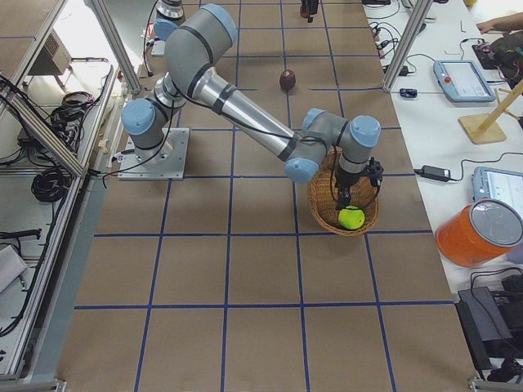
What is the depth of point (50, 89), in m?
2.37
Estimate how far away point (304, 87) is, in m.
1.43
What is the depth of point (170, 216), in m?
1.10
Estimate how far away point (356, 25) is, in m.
1.68
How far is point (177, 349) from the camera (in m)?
0.89
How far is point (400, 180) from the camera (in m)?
1.16
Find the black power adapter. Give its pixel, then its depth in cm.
(430, 172), 125.3 cm
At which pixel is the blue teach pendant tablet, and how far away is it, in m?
(461, 82), 1.516 m
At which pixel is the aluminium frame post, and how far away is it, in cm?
(419, 16), 109.9 cm
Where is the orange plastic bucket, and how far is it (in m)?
(480, 232), 0.919 m
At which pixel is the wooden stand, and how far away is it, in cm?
(481, 129), 136.6 cm
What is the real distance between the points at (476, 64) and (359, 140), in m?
1.34
